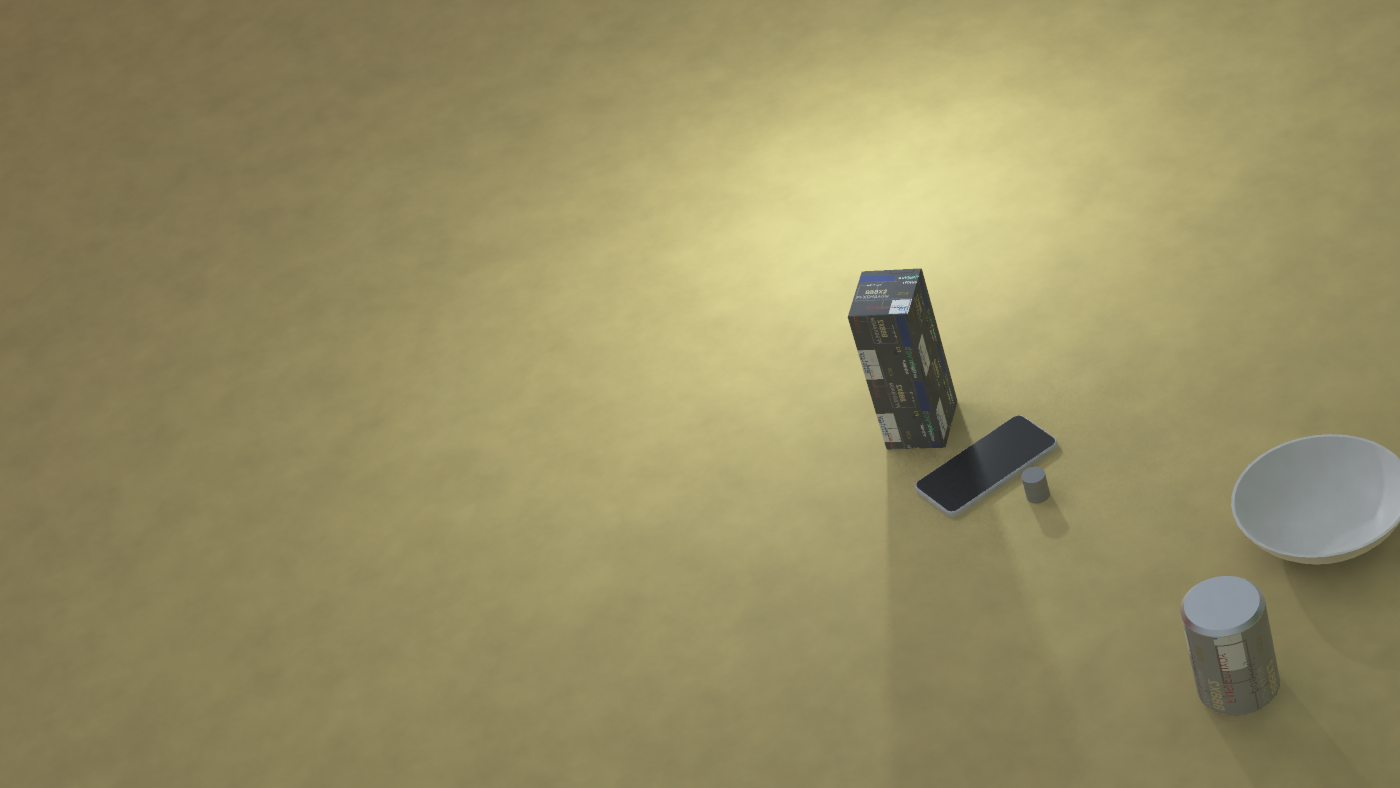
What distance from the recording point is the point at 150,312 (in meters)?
3.480

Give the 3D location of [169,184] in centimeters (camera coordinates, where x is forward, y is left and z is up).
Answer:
(369.4, 68.8, 27.2)

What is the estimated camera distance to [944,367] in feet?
9.567

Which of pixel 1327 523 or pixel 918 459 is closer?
pixel 1327 523

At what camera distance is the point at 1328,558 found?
259.9cm

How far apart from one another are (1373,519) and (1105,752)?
359mm

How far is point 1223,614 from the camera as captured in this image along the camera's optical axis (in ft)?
8.143

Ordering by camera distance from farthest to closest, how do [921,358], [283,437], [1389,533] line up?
[283,437], [921,358], [1389,533]

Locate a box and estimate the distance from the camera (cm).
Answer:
[903,358], 284.0 cm

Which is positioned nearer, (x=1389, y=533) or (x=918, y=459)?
(x=1389, y=533)

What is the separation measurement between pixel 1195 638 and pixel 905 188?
0.922m

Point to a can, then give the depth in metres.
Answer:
(1230, 645), 2.474 metres

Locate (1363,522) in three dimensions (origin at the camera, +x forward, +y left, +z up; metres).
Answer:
(2.671, -0.622, -0.121)

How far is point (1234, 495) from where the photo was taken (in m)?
2.686

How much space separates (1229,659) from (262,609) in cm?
105.6

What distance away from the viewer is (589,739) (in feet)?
8.944

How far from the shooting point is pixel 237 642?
9.740 feet

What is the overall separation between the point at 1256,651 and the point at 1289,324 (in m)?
0.534

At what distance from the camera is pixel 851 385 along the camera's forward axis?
9.925 ft
